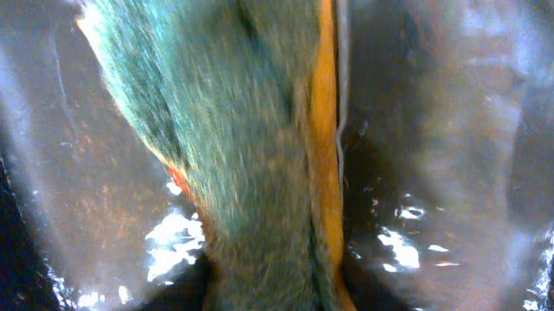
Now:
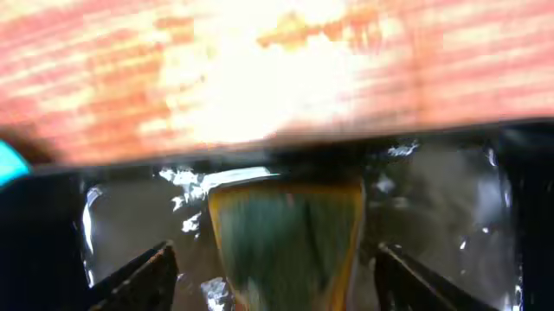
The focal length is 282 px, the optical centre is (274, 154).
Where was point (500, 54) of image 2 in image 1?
out of view
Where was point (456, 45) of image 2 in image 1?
out of view
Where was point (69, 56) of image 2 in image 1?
out of view
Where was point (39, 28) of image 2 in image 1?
out of view
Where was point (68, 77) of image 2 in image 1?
out of view
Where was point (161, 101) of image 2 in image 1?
out of view
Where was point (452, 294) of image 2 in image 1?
on the gripper
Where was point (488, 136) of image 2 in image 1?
out of view
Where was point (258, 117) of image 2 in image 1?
out of view
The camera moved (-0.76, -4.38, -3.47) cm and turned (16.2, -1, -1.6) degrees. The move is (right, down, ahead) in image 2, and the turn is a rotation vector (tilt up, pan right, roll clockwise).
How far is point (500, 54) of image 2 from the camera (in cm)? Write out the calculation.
Same point in image 1: out of view, so can't triangulate
Depth ~ 10.9 cm
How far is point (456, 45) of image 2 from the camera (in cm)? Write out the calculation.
Same point in image 1: out of view, so can't triangulate
Depth ~ 11.1 cm
